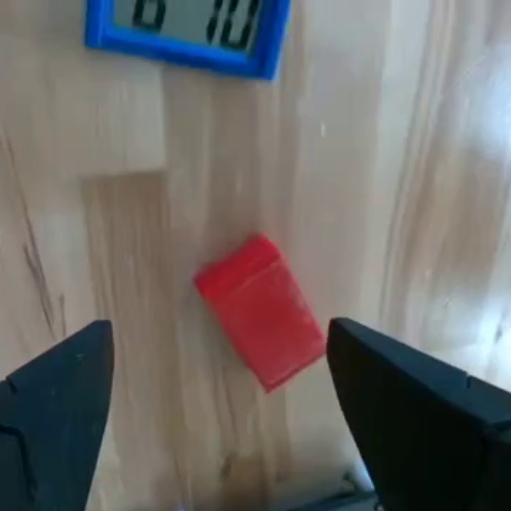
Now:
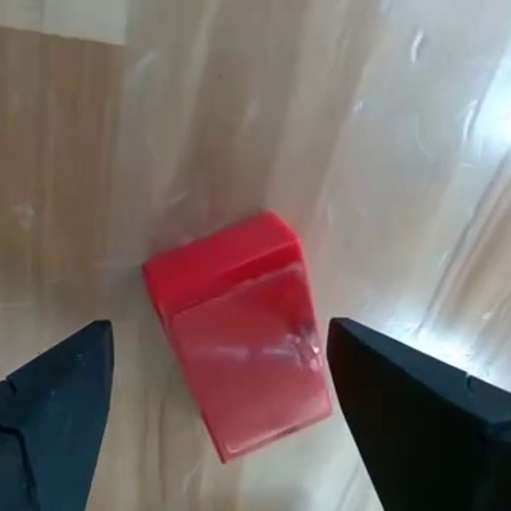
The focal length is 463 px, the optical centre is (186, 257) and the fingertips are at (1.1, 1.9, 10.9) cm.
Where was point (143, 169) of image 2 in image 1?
[186, 227]
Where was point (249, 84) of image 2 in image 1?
[235, 172]
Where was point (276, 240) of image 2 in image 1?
[265, 250]
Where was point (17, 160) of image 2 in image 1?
[121, 234]
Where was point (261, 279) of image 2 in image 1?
[262, 272]
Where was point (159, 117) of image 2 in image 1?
[189, 200]
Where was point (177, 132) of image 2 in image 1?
[201, 205]
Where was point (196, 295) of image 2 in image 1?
[227, 285]
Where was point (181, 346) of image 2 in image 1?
[224, 320]
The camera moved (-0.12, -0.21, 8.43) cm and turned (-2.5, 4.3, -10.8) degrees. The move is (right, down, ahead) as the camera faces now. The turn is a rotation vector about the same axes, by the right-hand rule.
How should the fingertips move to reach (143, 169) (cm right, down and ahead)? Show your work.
Same point in image 1: (186, 227)
Lens distortion: small
With the camera's turn undone = (186, 227) rotated by (2.5, -4.3, 10.8) degrees = (159, 204)
Parallax in y = 204 - 169 = 35 px
Pixels from centre = 204 - 257 = -53 px
Depth = (focal length * move down - pixels from centre * move ahead) / parallax = (463 * (-0.21) - (-53) * 8.43) / 35 = (-97.23 - (-446.79)) / 35 = 349.56 / 35 = 10.0 cm
Right of the camera = (x - centre x) * depth / focal length = (143 - 186) * 10.0 / 463 = -0.9 cm
Down from the camera = (y - centre y) * depth / focal length = (169 - 257) * 10.0 / 463 = -1.9 cm
Offset = (right, down, depth) - fingertips = (-0.9, -1.9, 10.0) - (1.1, 1.9, 10.9) = (-2.0, -3.8, -0.9) cm
Between the fingers? no
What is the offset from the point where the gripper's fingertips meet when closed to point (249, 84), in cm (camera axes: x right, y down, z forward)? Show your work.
Same point in image 1: (235, 172)
Lens distortion: small
With the camera's turn undone = (235, 172) rotated by (2.5, -4.3, 10.8) degrees = (218, 159)
Parallax in y = 159 - 84 = 75 px
Pixels from centre = 159 - 257 = -98 px
Depth = (focal length * move down - pixels from centre * move ahead) / parallax = (463 * (-0.21) - (-98) * 8.43) / 75 = (-97.23 - (-826.14)) / 75 = 728.91 / 75 = 9.7 cm
Right of the camera = (x - centre x) * depth / focal length = (249 - 186) * 9.7 / 463 = 1.3 cm
Down from the camera = (y - centre y) * depth / focal length = (84 - 257) * 9.7 / 463 = -3.6 cm
Offset = (right, down, depth) - fingertips = (1.3, -3.6, 9.7) - (1.1, 1.9, 10.9) = (0.2, -5.5, -1.2) cm
Between the fingers? no
